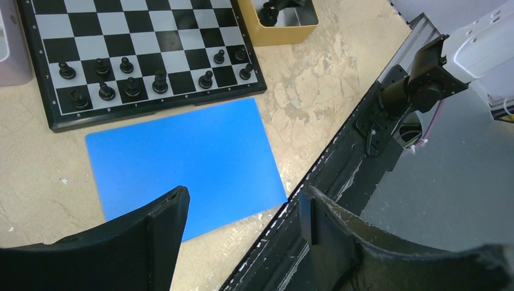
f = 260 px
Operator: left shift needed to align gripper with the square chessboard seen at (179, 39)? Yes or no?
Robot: Yes.
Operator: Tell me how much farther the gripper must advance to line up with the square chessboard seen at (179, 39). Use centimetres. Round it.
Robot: Looks like 28 centimetres.
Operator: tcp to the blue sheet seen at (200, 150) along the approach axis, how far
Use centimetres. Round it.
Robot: 15 centimetres or so.
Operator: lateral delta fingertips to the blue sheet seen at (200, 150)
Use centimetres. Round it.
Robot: Best guess: 7 centimetres to the left.
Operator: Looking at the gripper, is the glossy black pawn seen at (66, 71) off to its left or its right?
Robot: Hmm, left.
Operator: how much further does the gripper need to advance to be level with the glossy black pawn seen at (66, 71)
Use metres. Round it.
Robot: It's 0.18 metres.
